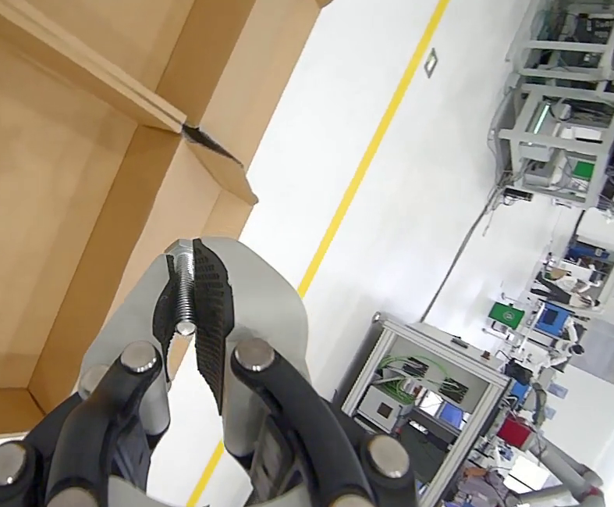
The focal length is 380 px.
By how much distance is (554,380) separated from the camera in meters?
5.901

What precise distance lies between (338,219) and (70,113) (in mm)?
1853

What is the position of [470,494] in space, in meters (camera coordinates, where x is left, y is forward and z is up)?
(-1.227, 3.021, -1.825)

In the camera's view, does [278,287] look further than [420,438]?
No

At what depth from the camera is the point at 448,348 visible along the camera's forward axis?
110.16 inches

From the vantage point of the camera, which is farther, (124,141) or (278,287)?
(124,141)

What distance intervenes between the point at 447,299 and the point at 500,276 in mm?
1768

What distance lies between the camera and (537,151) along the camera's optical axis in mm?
3637

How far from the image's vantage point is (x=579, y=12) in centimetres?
368.0

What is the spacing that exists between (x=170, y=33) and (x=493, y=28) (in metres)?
3.119

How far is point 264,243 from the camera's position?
1690mm

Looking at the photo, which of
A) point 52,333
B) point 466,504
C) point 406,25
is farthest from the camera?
point 466,504

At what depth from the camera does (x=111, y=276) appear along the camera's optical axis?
1.072 ft

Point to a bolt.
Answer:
[184, 296]

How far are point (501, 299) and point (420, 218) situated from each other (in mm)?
3903

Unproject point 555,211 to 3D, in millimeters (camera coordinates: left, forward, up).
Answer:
(-3526, 6135, 602)

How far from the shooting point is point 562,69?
334.0cm

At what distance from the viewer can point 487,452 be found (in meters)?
2.984
